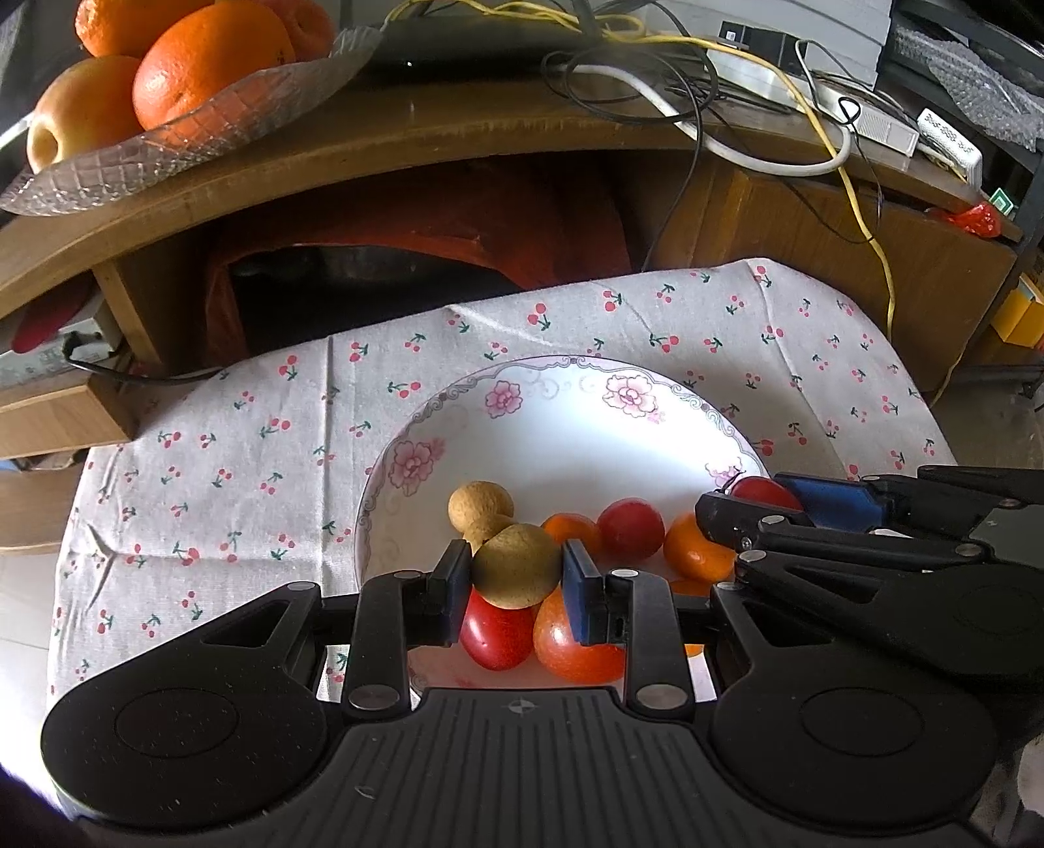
Tell me the width of the small tan fruit near (516, 569) in the real world.
[a] 1.7 cm
[b] 2.8 cm
[b] 2.8 cm
How far is the white floral-rimmed ceramic bowl from where the picture was taken?
[a] 24.2 cm
[b] 15.7 cm
[a] 24.2 cm
Could you tell me how far apart the white floral-rimmed ceramic bowl near (574, 434) and the small tan fruit near (516, 569) really are?
[a] 18.0 cm
[b] 29.1 cm
[c] 6.9 cm
[d] 11.2 cm
[d] 11.2 cm
